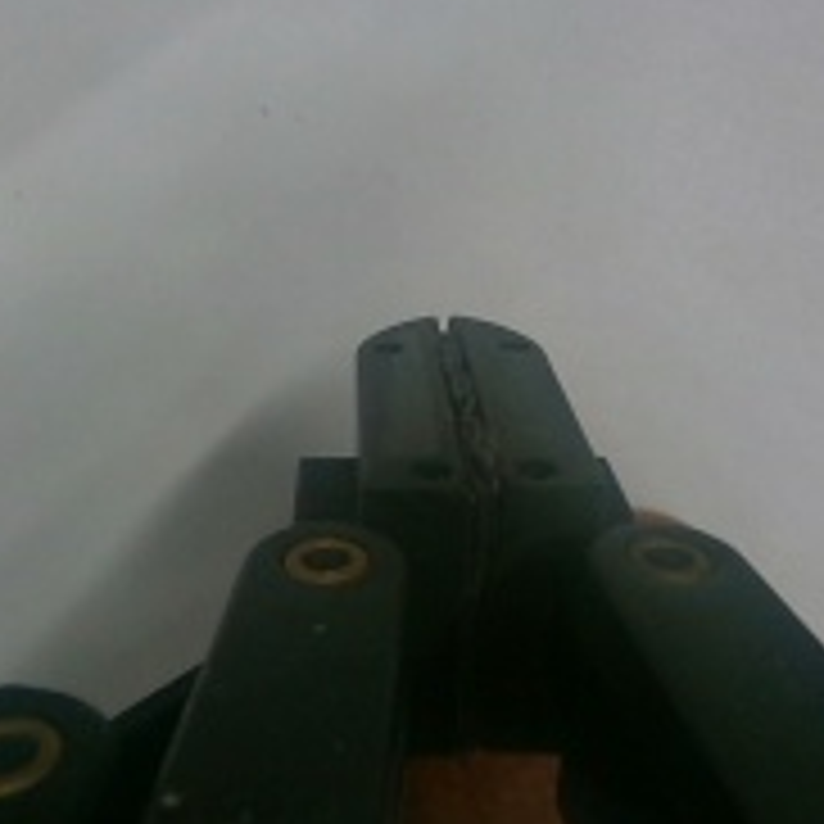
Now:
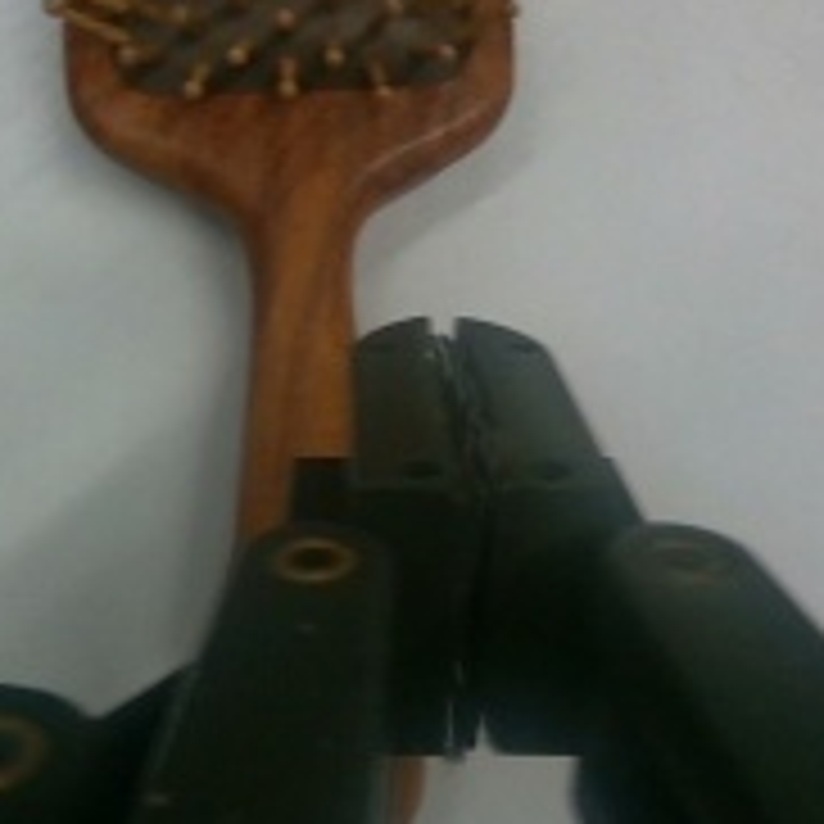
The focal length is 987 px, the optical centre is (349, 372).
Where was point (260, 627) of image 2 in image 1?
on the gripper
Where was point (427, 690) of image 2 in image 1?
on the gripper
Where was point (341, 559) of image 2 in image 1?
on the gripper
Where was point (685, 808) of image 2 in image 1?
on the gripper
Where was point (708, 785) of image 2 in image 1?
on the gripper
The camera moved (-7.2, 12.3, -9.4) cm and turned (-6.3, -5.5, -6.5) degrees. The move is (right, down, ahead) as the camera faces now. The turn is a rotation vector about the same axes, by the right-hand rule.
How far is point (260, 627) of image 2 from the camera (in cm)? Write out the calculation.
Same point in image 1: it moves with the camera, so can't triangulate
Estimated depth ≈ 6.5 cm
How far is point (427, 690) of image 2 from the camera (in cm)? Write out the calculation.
Same point in image 1: it moves with the camera, so can't triangulate
Estimated depth ≈ 7.8 cm
